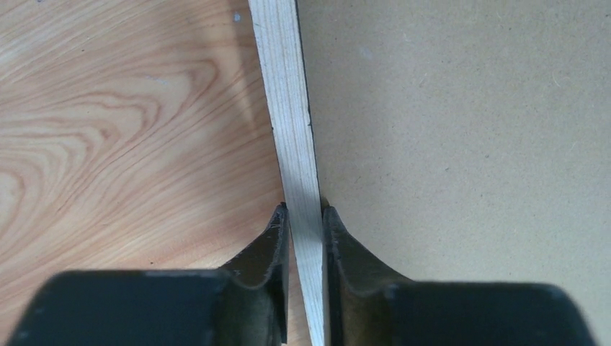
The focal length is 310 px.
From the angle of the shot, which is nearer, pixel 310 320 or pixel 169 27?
pixel 169 27

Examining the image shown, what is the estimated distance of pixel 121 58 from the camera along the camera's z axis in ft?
0.397

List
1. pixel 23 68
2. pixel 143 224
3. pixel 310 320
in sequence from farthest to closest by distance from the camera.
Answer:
pixel 310 320
pixel 143 224
pixel 23 68

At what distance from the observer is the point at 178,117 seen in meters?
0.134

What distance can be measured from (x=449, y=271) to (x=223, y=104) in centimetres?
15.6

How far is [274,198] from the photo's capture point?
156 mm

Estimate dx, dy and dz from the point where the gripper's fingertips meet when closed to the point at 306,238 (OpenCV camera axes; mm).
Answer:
(-1, 14, 4)

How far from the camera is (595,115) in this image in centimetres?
14.8

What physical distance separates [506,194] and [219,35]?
0.160m

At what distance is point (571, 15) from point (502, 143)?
0.058 meters

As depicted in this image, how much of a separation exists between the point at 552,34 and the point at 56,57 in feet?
0.661

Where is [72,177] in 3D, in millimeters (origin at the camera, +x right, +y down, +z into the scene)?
(-107, 1, 138)

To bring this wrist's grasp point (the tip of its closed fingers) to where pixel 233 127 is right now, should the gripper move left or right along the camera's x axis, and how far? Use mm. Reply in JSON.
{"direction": "left", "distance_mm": 33}

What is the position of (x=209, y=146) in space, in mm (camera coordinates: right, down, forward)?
(-46, -13, 140)

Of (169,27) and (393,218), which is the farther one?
(393,218)

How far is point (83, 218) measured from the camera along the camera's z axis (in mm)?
147

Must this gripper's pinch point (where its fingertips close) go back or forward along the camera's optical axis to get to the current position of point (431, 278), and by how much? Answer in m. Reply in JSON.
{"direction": "forward", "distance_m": 0.035}

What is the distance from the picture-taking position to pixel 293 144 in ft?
0.435

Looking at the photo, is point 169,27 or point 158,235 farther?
point 158,235

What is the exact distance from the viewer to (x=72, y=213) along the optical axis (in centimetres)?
14.5

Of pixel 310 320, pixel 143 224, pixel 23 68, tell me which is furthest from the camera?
pixel 310 320

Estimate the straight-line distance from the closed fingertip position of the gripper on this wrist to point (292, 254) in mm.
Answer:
31

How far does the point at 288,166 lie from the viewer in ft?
0.447

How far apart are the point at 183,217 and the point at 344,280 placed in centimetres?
11.0

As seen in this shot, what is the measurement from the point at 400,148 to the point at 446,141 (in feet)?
0.074

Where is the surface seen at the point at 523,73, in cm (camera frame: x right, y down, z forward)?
(9.5, -4.6, 13.7)

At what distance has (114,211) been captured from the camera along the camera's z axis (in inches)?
5.80
